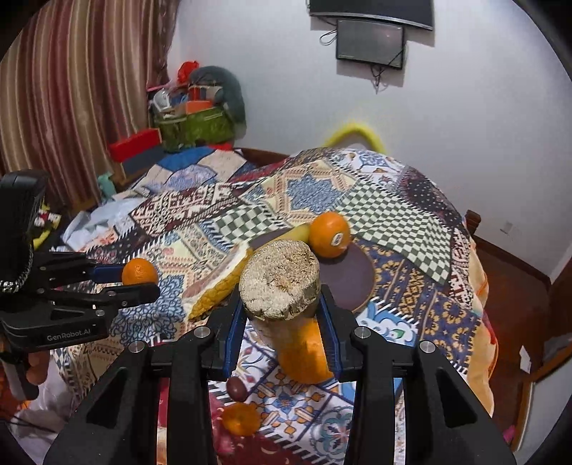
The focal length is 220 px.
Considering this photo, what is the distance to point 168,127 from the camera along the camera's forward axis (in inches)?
55.19

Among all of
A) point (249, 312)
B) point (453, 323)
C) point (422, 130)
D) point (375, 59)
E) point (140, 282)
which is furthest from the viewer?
point (422, 130)

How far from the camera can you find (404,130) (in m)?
1.072

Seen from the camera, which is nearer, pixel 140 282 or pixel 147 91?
pixel 140 282

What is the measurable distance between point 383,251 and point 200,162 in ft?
3.029

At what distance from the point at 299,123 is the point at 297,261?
1.540m

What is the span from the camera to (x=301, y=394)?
0.576ft

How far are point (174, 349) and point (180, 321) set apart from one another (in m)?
0.200

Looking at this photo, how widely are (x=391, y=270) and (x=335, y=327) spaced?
27.0 centimetres

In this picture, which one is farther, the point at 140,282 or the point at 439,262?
the point at 439,262

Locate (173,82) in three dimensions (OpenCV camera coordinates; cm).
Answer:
(-97.1, -141.9, 148.3)

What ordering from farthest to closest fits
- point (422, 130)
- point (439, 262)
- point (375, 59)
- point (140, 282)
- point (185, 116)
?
1. point (185, 116)
2. point (422, 130)
3. point (375, 59)
4. point (439, 262)
5. point (140, 282)

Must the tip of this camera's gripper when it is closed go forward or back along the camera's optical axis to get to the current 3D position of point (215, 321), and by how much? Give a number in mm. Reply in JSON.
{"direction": "back", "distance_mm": 42}

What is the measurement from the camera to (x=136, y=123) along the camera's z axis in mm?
1337

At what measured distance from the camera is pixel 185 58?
141.9 cm

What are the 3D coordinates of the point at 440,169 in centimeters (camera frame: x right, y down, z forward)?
(101.4, -42.5, 107.4)

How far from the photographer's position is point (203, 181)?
2.920ft

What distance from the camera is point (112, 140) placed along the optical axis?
129.9 cm

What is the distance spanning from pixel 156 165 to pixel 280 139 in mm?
966

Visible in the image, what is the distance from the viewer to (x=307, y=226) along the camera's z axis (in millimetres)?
347

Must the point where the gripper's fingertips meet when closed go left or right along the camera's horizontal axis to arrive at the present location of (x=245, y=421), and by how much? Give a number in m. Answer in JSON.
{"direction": "left", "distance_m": 0.030}

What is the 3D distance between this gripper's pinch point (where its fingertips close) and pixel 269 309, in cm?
3.8

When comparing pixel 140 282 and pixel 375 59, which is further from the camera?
pixel 375 59

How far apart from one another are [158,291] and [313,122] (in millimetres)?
1484

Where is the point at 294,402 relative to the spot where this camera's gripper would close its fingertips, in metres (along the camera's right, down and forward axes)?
(0.013, 0.121, 0.040)

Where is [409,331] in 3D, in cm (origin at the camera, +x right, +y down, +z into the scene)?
(16.3, 11.8, 22.5)

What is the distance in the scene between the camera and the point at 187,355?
6.3cm
